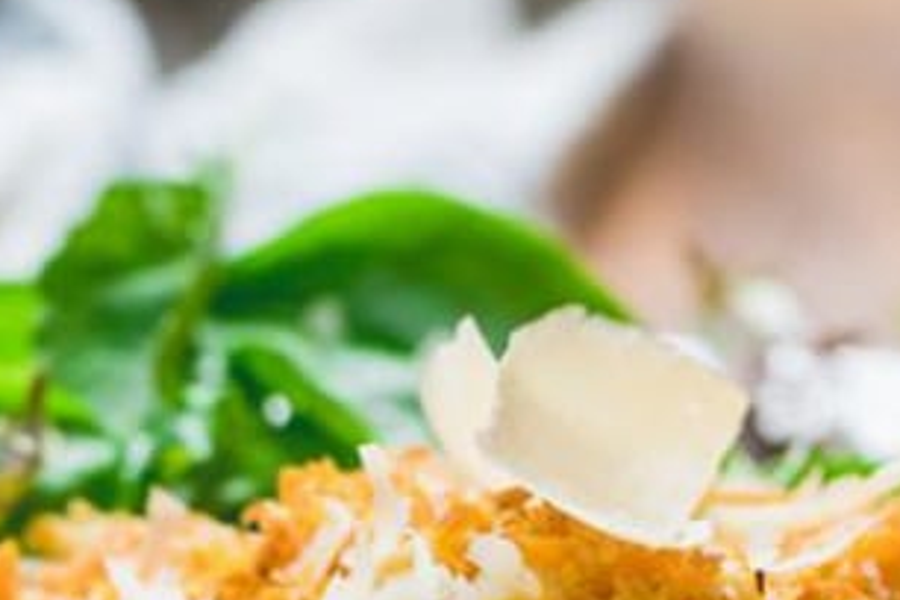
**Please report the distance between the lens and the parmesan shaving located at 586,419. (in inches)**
26.7 in.

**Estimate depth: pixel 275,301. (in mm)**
816 mm.

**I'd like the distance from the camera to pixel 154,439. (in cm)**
79.0 cm.

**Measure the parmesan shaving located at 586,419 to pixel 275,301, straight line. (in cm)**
14.3 cm.

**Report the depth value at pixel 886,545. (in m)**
0.698 m.

